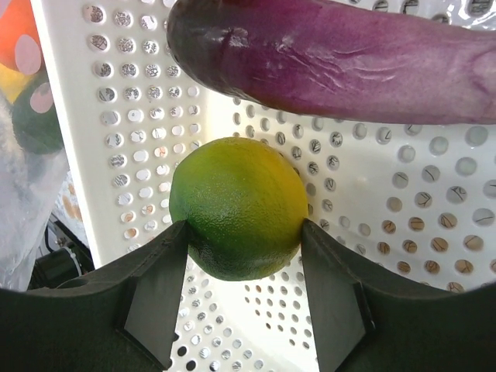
Query: Which appears later when sweeping across the photo from left to right, the purple eggplant or the green-yellow fruit at (236, 207)?
[a] the purple eggplant [b] the green-yellow fruit
Result: [a] the purple eggplant
Query: From the camera's view, which side of the purple eggplant should I push, right or left, to slide it toward the green-yellow fruit at (236, 207)?
[a] left [b] right
Result: [b] right
